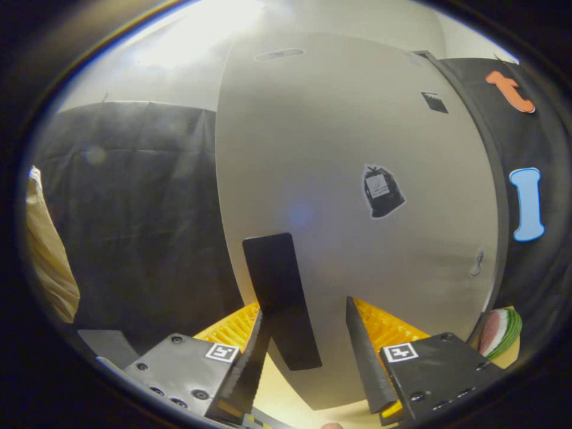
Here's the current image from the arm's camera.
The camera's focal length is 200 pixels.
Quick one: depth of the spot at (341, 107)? Roughly 0.160 m.
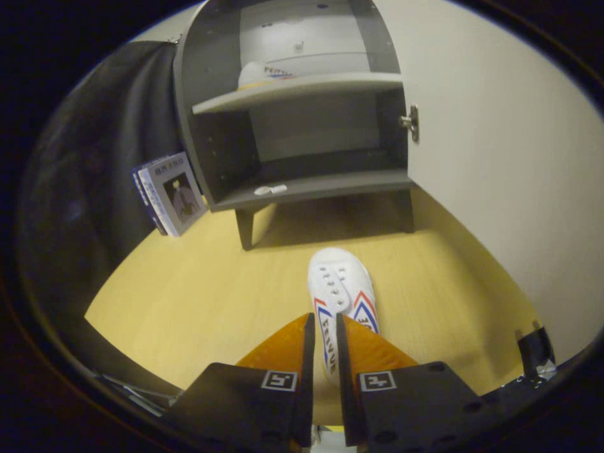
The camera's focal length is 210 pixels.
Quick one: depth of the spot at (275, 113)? Roughly 0.488 m.
